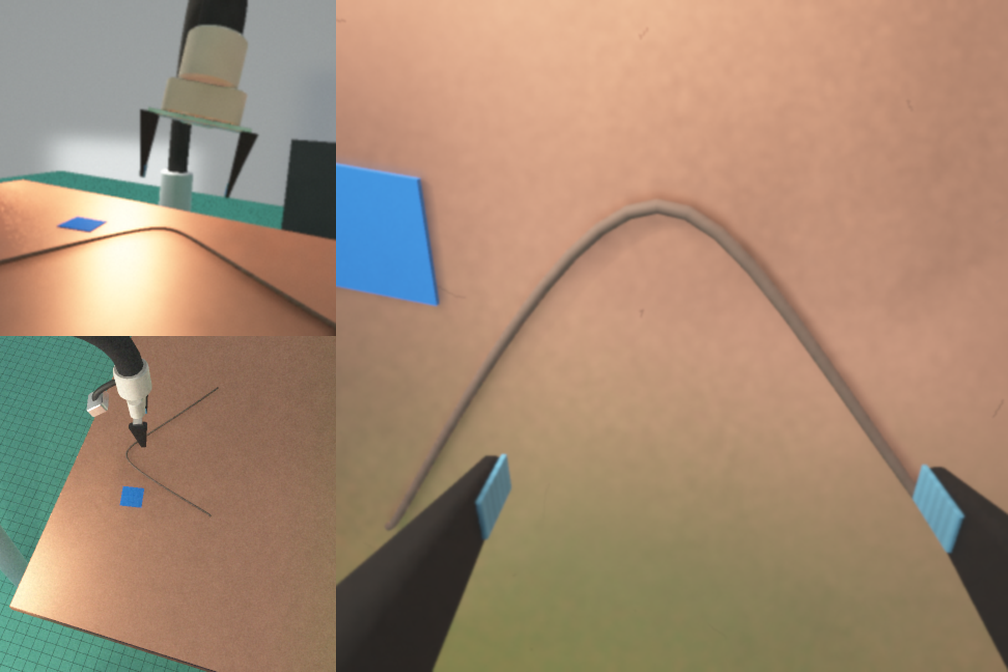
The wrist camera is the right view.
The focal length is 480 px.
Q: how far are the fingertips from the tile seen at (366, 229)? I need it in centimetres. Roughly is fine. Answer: Approx. 16 cm.
